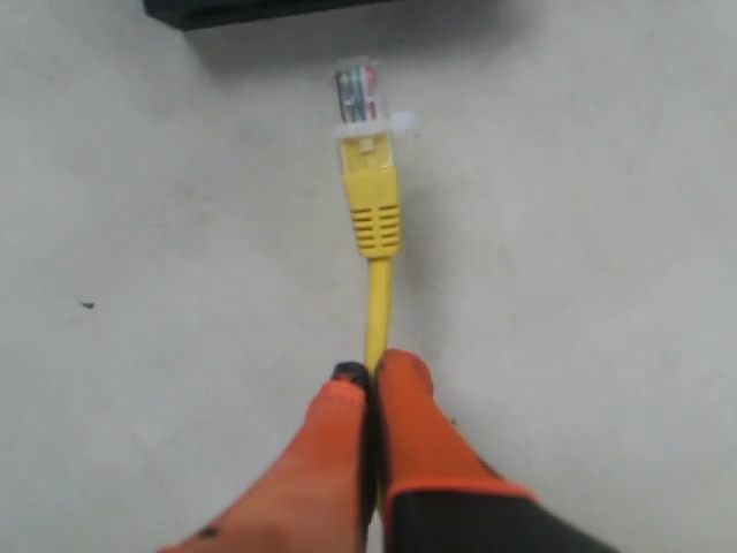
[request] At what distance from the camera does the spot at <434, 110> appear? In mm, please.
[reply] 150 millimetres
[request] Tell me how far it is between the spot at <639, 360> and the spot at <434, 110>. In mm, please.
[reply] 90 millimetres
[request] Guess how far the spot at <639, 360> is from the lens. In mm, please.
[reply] 161 millimetres
